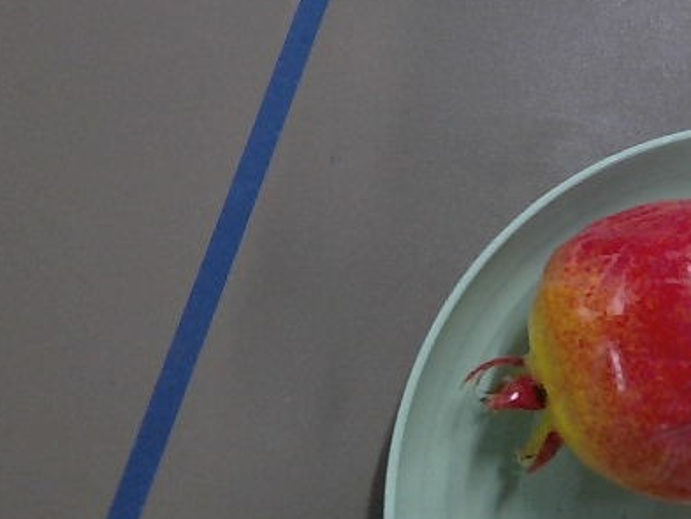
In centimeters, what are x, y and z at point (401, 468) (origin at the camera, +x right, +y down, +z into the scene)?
(1.6, 5.9, 22.8)

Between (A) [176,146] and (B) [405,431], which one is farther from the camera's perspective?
(A) [176,146]

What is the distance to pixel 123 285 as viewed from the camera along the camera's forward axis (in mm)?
275

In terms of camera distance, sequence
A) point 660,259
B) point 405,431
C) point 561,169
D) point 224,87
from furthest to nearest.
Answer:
point 224,87, point 561,169, point 405,431, point 660,259

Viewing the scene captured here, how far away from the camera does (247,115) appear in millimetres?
283

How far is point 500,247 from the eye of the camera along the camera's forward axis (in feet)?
0.76

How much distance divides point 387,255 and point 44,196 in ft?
0.39

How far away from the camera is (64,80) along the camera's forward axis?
295 mm

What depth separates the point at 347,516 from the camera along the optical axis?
0.25 meters

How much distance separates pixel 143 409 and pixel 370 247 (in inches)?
3.50

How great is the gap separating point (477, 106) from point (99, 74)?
0.13 meters

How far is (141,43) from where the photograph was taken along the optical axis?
0.964ft

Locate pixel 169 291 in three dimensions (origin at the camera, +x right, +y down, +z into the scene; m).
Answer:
(-0.057, 0.010, 0.273)

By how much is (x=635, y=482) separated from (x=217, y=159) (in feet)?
0.55

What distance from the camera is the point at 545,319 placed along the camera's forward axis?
19.9 centimetres

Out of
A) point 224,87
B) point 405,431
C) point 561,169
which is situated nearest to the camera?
point 405,431

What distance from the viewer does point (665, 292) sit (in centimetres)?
18.0

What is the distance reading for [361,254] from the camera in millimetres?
267

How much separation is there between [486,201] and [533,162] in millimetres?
21

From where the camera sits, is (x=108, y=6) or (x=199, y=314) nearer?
(x=199, y=314)

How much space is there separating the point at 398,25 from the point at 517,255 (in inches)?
3.88

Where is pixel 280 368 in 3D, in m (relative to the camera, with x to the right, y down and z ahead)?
(-0.021, 0.035, 0.262)

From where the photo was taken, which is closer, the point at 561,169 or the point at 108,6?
the point at 561,169
